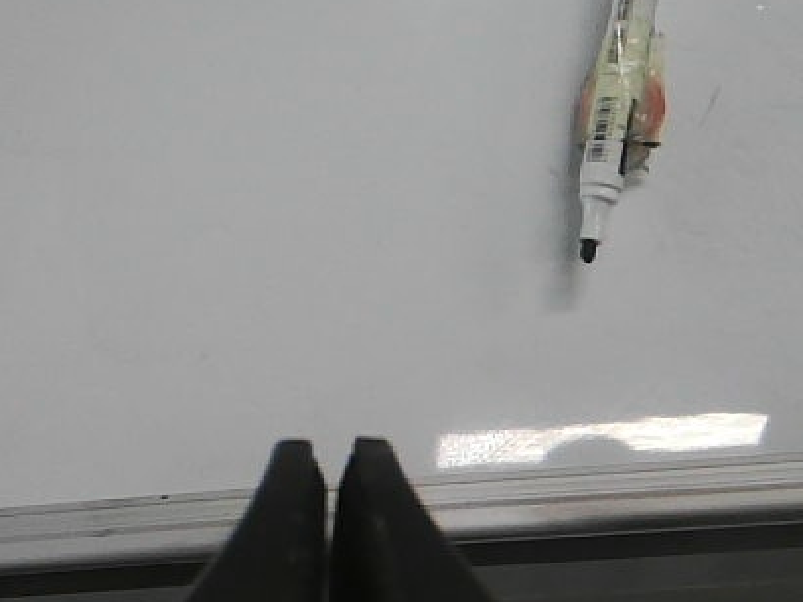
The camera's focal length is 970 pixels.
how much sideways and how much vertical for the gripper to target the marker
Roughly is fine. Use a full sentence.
Aligning the claw with the marker in the gripper's frame takes 10 cm right and 0 cm up.
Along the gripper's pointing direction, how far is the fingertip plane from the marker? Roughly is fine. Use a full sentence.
To be level with the marker, the gripper must still advance 22 cm.
